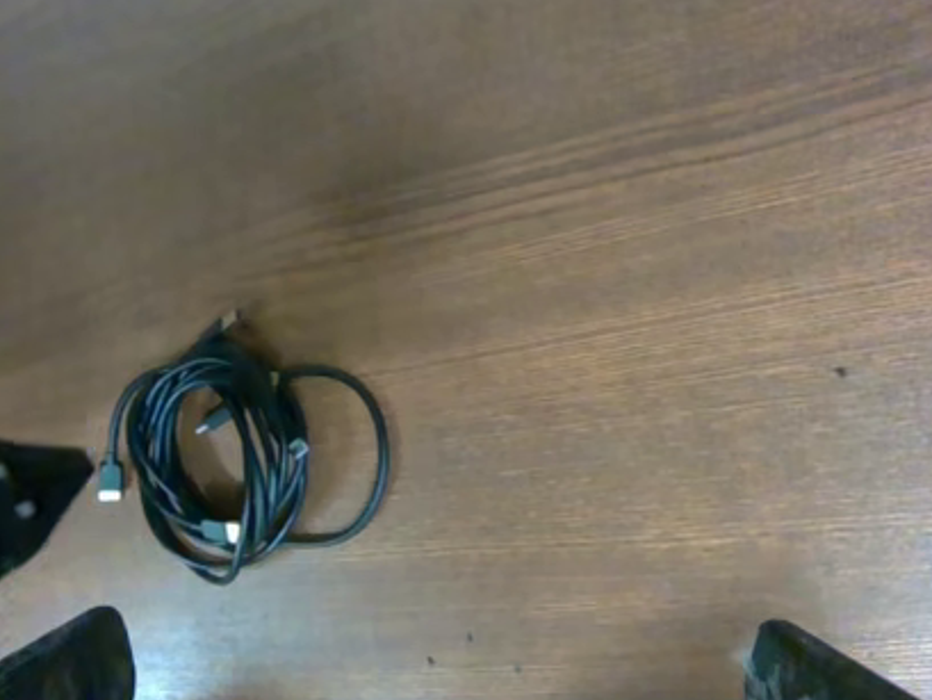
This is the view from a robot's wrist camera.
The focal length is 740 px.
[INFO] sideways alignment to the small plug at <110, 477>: left by 22 centimeters
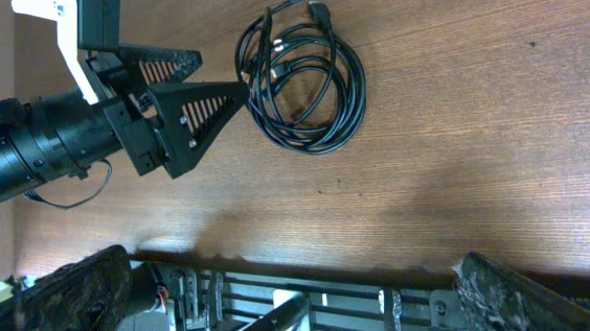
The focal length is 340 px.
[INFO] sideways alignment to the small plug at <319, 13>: right by 2 centimeters
